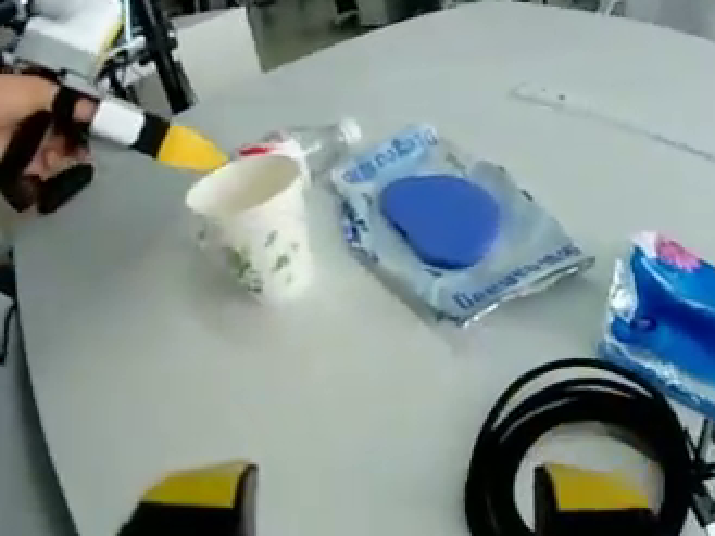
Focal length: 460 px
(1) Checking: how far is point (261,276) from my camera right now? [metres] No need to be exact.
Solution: Approximately 0.28 m.
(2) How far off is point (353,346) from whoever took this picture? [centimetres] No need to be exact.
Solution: Estimated at 26 cm.
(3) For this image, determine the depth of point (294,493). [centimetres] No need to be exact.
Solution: Around 20 cm.
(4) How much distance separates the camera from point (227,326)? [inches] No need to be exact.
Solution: I'd say 12 in.
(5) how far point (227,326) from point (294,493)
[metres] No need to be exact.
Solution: My estimate is 0.13 m.
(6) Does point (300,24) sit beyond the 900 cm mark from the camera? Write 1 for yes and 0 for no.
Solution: 0
